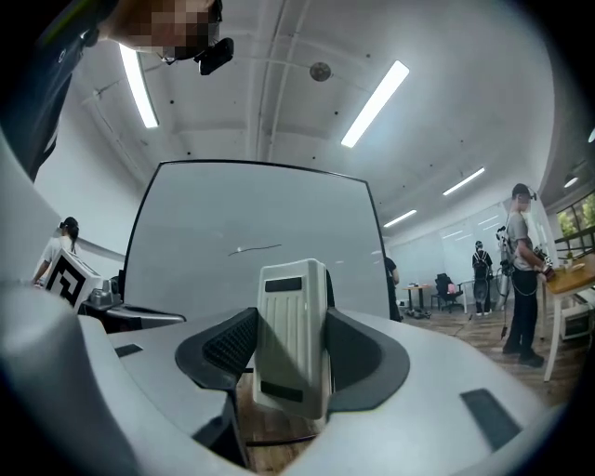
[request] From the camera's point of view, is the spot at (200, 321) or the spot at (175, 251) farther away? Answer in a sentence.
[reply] As for the spot at (175, 251) and the spot at (200, 321), the farther away is the spot at (175, 251).
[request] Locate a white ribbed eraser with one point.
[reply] (292, 336)
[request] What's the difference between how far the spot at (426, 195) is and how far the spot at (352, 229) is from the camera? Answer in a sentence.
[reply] Along the depth axis, the spot at (426, 195) lies beyond the spot at (352, 229) by 107.3 inches.
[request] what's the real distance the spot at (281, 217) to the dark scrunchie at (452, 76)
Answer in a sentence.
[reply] I can't tell, because I don't see any dark scrunchie.
